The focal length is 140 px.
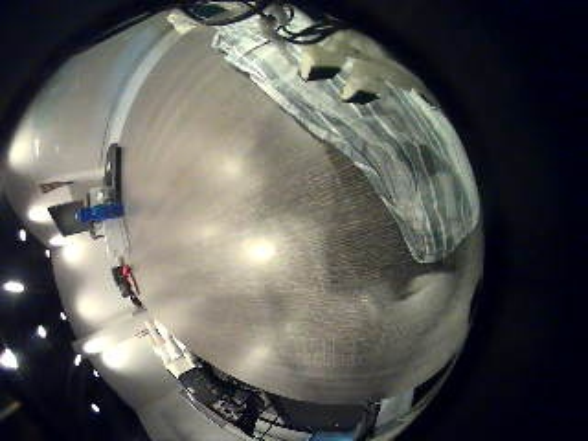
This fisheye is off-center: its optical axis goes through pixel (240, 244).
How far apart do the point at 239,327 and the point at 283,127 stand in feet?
0.759

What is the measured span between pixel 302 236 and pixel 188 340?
16.37 inches

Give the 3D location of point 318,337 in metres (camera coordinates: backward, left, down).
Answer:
(-0.107, -0.078, 0.091)

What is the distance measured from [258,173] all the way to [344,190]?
0.232ft

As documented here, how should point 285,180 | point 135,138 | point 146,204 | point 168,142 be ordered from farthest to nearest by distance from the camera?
point 135,138
point 146,204
point 168,142
point 285,180

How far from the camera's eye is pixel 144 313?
3.470 meters

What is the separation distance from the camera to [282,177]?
0.101 metres

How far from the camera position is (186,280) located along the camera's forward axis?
23.2cm

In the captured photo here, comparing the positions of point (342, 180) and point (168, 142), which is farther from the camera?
point (168, 142)

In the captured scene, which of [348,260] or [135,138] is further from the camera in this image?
[135,138]

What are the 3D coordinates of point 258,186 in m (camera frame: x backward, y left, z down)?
(-0.115, -0.017, -0.051)

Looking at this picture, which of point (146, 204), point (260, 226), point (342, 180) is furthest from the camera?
point (146, 204)

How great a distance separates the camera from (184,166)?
0.171 m

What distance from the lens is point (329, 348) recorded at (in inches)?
3.96

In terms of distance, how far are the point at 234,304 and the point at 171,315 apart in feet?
0.970

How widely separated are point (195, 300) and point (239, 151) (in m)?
0.235

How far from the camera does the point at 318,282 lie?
0.330 ft

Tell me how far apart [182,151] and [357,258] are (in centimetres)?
23.9

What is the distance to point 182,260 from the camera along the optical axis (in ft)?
0.734

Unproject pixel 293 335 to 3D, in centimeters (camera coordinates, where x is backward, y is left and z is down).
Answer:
(-12.5, -5.8, 9.7)

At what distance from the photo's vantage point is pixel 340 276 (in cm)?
8.9

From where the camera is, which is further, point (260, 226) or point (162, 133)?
point (162, 133)

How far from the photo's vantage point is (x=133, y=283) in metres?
0.715
